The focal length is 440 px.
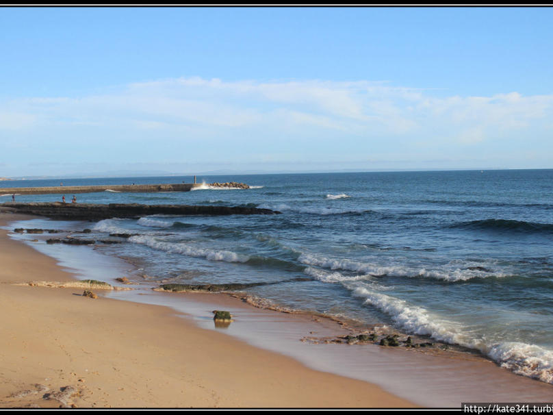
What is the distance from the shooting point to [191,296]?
413 inches

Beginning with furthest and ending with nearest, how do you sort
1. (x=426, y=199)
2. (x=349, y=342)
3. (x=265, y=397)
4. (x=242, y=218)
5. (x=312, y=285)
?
(x=426, y=199)
(x=242, y=218)
(x=312, y=285)
(x=349, y=342)
(x=265, y=397)

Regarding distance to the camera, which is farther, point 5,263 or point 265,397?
point 5,263

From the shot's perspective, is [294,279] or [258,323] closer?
[258,323]

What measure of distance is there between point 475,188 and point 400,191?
1092cm

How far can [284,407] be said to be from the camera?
4.63m

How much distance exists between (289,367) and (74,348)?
2899 mm

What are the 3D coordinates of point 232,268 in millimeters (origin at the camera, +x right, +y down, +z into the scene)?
(-1402, 1947, 14072)

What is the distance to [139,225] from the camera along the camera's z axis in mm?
28512

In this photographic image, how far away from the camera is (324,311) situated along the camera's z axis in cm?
911

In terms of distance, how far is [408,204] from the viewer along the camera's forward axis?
38.4m

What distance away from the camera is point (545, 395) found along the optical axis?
5.31 meters

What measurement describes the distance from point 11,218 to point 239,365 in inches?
1310

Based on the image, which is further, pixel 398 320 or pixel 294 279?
pixel 294 279

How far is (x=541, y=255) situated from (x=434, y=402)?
12102 mm

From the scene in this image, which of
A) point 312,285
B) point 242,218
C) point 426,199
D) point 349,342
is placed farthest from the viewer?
point 426,199

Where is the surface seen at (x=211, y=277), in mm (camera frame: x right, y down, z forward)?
(-1854, 2012, 12696)

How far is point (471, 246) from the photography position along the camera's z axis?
56.1 ft

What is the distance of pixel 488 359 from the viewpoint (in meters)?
6.50

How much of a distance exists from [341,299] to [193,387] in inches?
223

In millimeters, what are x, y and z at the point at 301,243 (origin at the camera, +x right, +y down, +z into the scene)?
(1066, 1538, 18942)

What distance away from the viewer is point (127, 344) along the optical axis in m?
6.47

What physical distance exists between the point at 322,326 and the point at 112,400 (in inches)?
176
